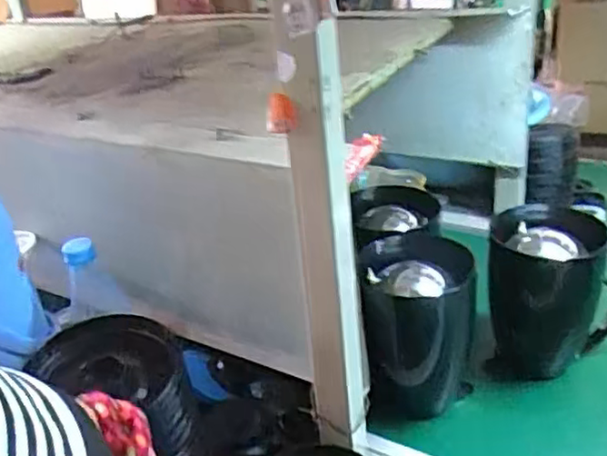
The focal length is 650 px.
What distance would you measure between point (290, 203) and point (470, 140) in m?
0.549

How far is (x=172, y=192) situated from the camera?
0.723 metres

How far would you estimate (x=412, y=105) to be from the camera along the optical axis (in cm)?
106.5

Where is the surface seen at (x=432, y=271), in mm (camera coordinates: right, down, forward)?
(141, 47, 710)

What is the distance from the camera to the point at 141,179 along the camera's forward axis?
29.19 inches

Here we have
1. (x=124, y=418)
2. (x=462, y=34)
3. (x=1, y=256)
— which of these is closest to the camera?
(x=124, y=418)

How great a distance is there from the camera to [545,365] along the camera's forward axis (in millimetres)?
796

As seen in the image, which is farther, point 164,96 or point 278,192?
point 164,96

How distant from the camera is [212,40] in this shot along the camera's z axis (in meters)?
1.018

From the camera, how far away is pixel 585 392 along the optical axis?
0.791m

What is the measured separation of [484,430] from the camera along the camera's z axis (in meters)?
0.759

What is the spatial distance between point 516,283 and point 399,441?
229mm

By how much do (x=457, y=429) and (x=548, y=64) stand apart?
5.302 feet

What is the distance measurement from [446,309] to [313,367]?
6.29 inches

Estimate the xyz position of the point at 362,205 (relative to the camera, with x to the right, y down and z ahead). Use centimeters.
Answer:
(7.6, -2.9, 84.8)

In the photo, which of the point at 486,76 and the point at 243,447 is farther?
the point at 486,76

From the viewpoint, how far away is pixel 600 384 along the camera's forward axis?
79.4 centimetres

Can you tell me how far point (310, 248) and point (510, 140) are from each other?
595 millimetres

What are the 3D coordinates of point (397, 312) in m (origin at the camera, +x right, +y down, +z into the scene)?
(0.100, 0.089, 0.690)

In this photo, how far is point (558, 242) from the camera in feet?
2.474

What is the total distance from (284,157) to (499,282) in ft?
1.136

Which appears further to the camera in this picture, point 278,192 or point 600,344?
point 600,344

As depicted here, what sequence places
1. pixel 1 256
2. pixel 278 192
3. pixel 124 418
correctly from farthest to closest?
pixel 1 256, pixel 278 192, pixel 124 418
